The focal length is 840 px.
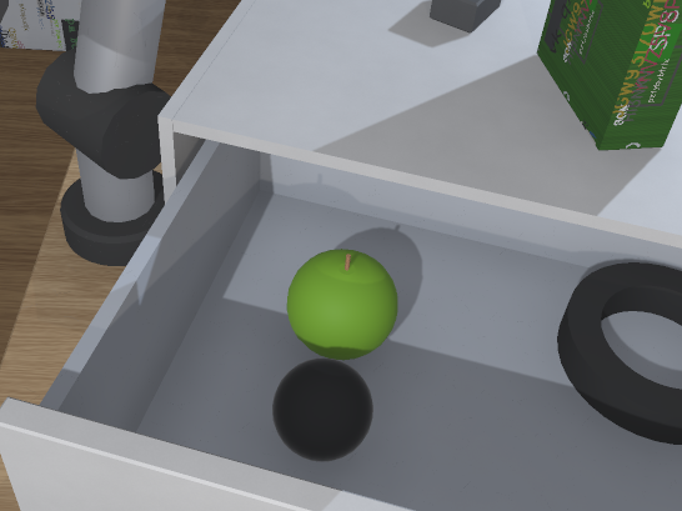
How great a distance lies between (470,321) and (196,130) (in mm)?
205

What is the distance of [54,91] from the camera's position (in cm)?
63.4

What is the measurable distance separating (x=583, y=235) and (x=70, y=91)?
15.09 inches

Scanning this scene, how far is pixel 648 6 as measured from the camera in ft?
1.23

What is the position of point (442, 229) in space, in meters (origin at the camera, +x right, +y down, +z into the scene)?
(0.068, -0.018, 0.566)

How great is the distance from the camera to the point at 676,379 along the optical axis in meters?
0.50

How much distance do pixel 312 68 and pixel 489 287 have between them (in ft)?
0.59

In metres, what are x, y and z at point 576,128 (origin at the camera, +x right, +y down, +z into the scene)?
(0.125, -0.068, 0.445)

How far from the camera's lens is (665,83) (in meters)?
0.41

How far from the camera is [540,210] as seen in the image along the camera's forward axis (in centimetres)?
40.3

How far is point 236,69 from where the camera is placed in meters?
0.46

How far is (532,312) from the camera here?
0.53 meters

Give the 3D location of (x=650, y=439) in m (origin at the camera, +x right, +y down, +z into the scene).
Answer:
(0.169, 0.100, 0.467)

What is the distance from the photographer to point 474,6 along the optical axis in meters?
0.49

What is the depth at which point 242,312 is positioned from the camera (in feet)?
1.66

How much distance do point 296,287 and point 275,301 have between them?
5.4cm
